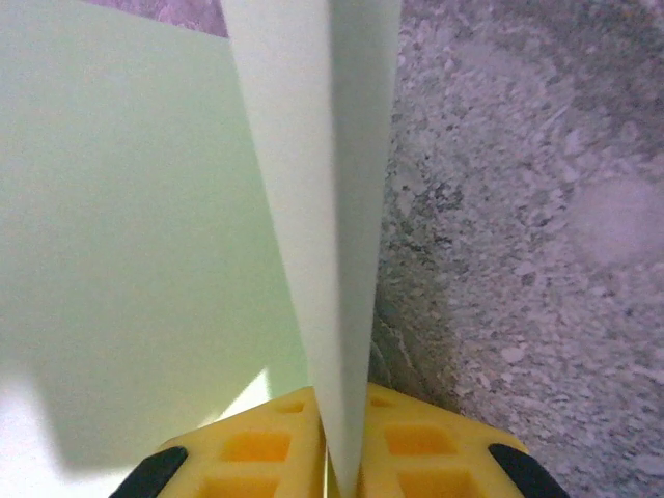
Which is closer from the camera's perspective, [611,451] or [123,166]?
[611,451]

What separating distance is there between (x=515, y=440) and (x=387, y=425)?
0.021m

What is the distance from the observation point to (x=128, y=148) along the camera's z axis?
0.425ft

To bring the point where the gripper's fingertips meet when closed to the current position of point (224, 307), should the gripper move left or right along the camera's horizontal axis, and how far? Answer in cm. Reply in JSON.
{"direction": "left", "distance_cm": 3.7}

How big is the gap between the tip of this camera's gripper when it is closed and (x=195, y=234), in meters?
0.073

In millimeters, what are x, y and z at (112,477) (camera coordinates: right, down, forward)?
(-72, 75, 131)

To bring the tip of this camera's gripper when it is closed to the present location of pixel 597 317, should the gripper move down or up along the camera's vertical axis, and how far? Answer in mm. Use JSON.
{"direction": "up", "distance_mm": 25}

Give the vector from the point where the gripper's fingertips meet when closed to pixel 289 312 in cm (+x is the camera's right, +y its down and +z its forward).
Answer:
(-1.4, -1.7, 2.5)

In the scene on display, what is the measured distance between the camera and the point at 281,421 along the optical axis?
72 millimetres

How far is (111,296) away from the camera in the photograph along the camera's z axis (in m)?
0.144

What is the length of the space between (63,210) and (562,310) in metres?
0.151

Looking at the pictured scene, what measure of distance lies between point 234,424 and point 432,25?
0.079 meters

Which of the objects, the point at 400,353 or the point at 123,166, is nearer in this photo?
the point at 400,353

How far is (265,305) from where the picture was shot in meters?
0.125

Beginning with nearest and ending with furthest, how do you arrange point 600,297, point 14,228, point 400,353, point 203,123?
point 600,297, point 400,353, point 203,123, point 14,228

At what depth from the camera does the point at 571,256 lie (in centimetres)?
6.0

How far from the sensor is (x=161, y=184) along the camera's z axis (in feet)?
0.430

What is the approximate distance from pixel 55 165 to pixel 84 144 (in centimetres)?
1.4

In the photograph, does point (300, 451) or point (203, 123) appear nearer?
point (300, 451)

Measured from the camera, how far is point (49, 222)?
0.140 meters

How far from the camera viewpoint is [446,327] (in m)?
0.078

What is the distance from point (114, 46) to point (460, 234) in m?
0.121

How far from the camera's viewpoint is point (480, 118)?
2.65 inches

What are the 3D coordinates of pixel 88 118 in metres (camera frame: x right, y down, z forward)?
(-0.079, -0.042, 0.129)

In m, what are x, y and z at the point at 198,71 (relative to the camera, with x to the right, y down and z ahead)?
(-0.040, -0.053, 0.119)

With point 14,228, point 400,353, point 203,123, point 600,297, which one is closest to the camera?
point 600,297
